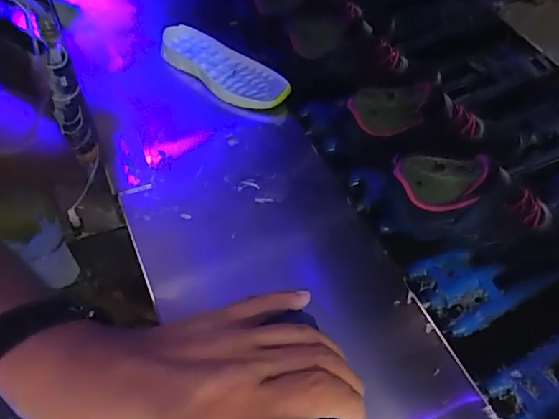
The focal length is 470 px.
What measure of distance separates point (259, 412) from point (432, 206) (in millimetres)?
359

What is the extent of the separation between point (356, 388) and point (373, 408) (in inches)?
8.97

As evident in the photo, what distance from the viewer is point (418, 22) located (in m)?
0.746

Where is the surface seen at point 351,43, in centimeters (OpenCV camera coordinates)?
(9.9, -22.7, 64.3)

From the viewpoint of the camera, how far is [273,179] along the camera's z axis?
1.842ft

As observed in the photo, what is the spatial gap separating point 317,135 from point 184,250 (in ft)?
0.815

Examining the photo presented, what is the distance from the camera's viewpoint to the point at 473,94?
71.7 cm

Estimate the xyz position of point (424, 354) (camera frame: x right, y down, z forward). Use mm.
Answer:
(150, 150, 488)

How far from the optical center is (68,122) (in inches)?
19.66

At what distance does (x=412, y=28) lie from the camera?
0.741 metres

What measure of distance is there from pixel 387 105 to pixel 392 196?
111mm

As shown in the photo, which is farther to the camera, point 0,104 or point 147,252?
point 0,104

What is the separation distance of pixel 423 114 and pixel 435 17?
31.5 cm

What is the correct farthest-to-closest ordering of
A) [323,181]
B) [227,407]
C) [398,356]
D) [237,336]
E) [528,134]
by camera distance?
1. [528,134]
2. [323,181]
3. [398,356]
4. [237,336]
5. [227,407]

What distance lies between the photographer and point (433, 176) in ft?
1.627

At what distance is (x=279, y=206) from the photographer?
0.546m

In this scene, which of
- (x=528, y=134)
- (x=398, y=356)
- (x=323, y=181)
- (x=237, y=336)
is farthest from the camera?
(x=528, y=134)

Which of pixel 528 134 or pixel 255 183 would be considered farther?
pixel 528 134

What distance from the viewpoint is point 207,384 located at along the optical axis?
0.726 feet

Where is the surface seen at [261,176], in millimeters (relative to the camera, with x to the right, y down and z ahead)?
(-21, -39, 563)

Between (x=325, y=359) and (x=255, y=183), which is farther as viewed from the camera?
(x=255, y=183)

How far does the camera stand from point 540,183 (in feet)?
2.060

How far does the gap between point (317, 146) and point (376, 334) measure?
260mm
